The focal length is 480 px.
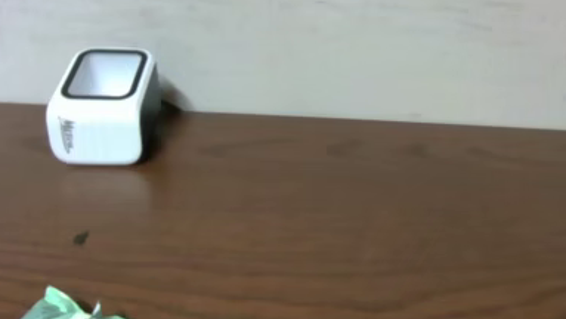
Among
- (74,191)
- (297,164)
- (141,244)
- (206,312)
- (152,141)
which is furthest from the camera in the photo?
(152,141)

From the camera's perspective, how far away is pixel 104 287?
35.2cm

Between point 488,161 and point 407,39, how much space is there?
0.169 m

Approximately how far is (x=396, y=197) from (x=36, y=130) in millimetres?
413

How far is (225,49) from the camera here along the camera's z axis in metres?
0.582

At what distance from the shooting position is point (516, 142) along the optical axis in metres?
0.547

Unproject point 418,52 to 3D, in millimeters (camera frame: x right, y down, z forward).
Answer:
(160, -126, 553)

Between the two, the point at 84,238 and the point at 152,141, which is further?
the point at 152,141

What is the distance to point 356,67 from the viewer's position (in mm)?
570

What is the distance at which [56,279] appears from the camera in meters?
0.360

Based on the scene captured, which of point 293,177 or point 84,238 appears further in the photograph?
point 293,177

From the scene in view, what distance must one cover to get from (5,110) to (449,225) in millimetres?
546

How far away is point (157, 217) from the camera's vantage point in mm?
426

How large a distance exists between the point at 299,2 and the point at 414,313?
370 mm

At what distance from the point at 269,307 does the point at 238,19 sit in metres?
0.354

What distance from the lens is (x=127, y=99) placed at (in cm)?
48.3

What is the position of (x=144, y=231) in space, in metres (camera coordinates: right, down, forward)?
(-0.112, 0.059, 0.409)

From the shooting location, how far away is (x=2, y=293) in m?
0.350

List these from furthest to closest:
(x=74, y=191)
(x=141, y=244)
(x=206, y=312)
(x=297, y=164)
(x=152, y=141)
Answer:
(x=152, y=141) > (x=297, y=164) > (x=74, y=191) > (x=141, y=244) > (x=206, y=312)

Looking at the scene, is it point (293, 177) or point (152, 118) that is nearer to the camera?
point (293, 177)

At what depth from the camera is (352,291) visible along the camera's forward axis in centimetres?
33.8

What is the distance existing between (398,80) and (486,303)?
319 millimetres

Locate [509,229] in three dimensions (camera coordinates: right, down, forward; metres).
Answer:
(0.198, 0.061, 0.396)
